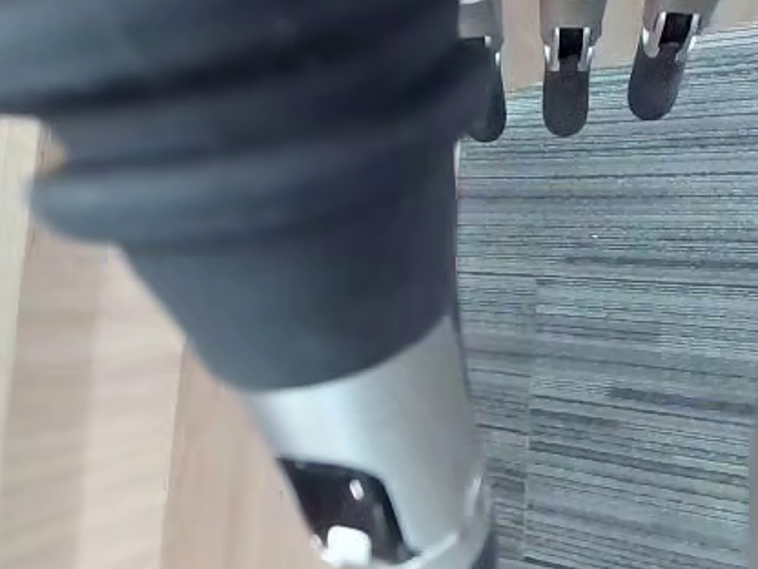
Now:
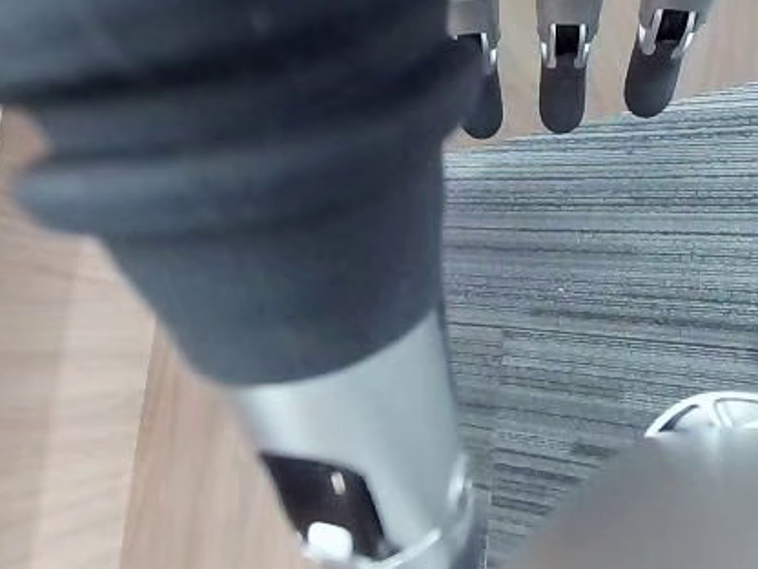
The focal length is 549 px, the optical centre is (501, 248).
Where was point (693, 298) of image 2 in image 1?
[731, 239]
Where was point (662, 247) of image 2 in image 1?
[699, 188]
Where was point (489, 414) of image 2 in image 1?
[525, 362]
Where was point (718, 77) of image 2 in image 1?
out of view
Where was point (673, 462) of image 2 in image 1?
moved
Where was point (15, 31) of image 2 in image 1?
on the gripper
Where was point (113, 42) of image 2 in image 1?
on the gripper
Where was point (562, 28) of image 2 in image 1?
on the gripper
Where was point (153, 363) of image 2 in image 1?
hidden
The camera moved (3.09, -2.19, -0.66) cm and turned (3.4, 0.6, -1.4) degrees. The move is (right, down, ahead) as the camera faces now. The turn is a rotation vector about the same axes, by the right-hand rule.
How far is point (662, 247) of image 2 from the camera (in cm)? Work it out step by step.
In image 1: (699, 188)
Lens distortion: small
Corrected for the turn = (699, 188) rotated by (-3.4, -0.6, 1.4) degrees = (693, 226)
Disparity in x = 693 - 662 = 31 px
Pixels from centre = 693 - 501 = 192 px
Depth = (focal length × move right - pixels from centre × move ahead) / disparity = (549 × 3.09 - 192 × (-0.66)) / 31 = (1696.41 - (-126.72)) / 31 = 1823.13 / 31 = 58.8 cm
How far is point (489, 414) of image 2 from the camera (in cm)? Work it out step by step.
In image 1: (525, 362)
Lens distortion: small
Corrected for the turn = (525, 362) rotated by (-3.4, -0.6, 1.4) degrees = (516, 397)
Disparity in x = 516 - 489 = 27 px
Pixels from centre = 516 - 501 = 15 px
Depth = (focal length × move right - pixels from centre × move ahead) / disparity = (549 × 3.09 - 15 × (-0.66)) / 27 = (1696.41 - (-9.9)) / 27 = 1706.31 / 27 = 63.2 cm
